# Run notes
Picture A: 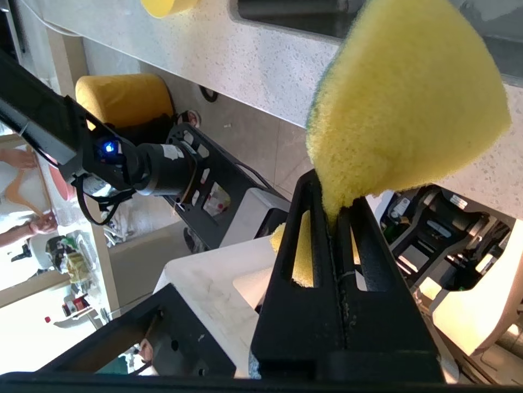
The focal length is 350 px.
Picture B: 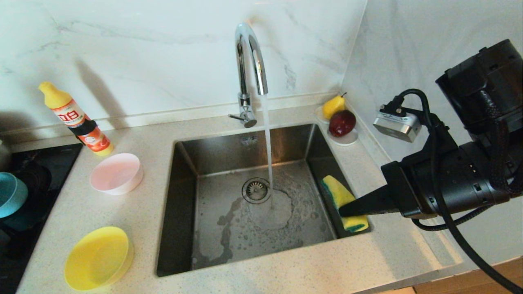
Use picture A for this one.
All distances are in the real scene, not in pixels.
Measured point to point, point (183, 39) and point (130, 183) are 9.0 in apart.
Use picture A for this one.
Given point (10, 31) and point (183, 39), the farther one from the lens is point (10, 31).
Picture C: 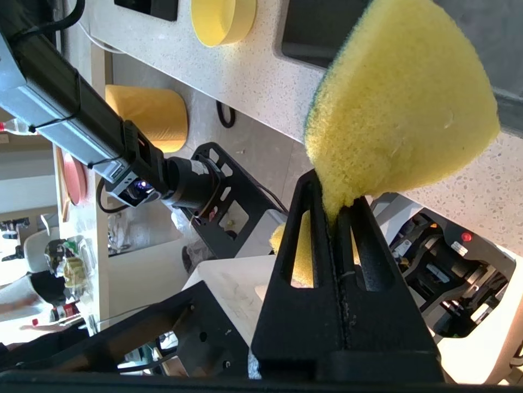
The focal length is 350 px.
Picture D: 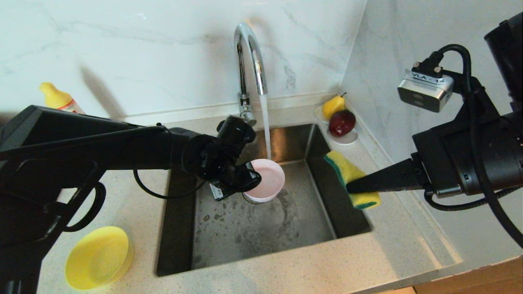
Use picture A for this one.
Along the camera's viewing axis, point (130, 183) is 21.4 in out.
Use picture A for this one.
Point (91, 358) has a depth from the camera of 10.4 in.
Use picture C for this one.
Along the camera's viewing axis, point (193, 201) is 24.8 in out.
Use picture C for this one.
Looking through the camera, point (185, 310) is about 12.3 in away.
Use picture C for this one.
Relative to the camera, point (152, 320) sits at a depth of 11.6 in.
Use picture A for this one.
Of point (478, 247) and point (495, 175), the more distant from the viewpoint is point (478, 247).
